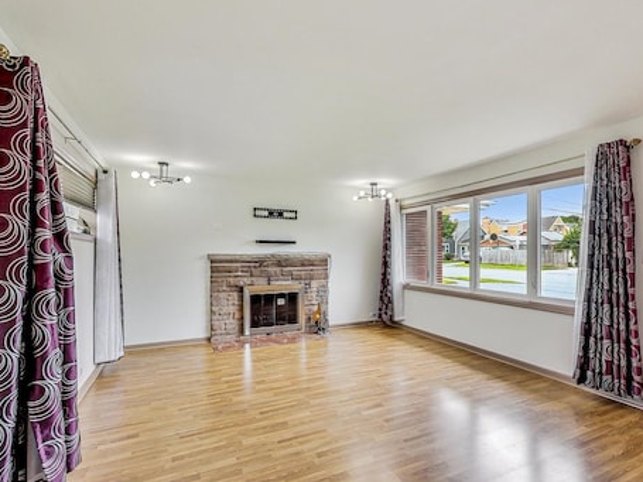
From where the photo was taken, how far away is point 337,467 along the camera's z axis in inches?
87.4

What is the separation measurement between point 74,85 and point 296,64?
1596 millimetres

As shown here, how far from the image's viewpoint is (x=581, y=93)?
100 inches

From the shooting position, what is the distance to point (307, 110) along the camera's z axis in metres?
3.06

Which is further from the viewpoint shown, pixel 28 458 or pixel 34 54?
pixel 34 54

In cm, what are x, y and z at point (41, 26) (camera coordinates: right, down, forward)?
(-139, -107, 211)

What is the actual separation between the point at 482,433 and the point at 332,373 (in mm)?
1771

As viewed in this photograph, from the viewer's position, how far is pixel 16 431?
173 centimetres

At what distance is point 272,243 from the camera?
19.8 feet

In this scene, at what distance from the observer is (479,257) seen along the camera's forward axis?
4.76 m

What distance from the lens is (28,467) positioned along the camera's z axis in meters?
1.75

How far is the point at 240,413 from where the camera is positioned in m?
3.07

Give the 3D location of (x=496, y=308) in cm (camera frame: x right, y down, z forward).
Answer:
(215, 83, 431)

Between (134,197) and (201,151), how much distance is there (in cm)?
159

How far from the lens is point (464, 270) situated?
16.7 ft

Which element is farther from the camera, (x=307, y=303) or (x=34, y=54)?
(x=307, y=303)

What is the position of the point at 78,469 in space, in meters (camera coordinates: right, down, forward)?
(-1.47, 1.41, 2.36)

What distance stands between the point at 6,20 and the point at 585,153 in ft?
13.7

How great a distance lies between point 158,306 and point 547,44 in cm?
525

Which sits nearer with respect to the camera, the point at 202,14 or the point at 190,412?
the point at 202,14

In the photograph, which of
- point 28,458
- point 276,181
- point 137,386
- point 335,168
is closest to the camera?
point 28,458

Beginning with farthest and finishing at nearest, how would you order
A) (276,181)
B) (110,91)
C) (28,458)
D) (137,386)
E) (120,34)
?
(276,181), (137,386), (110,91), (120,34), (28,458)

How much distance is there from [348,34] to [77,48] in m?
1.53
